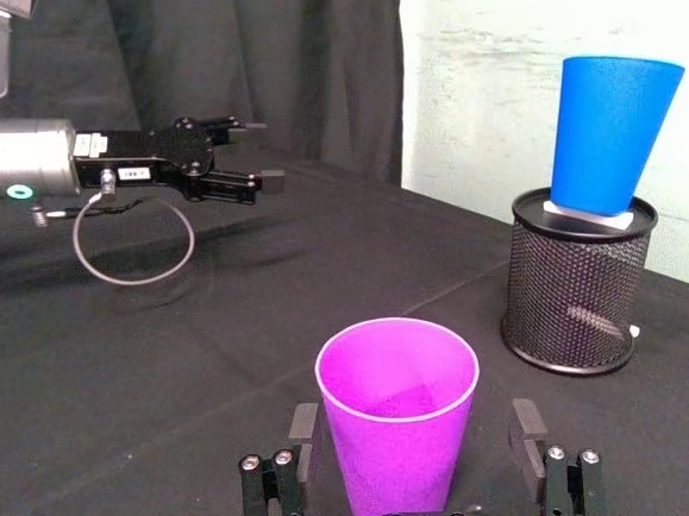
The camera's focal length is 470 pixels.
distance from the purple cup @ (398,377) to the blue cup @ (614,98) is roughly 0.18 metres
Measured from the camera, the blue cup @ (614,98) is 0.24 metres away.
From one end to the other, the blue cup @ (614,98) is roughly 0.08 metres.
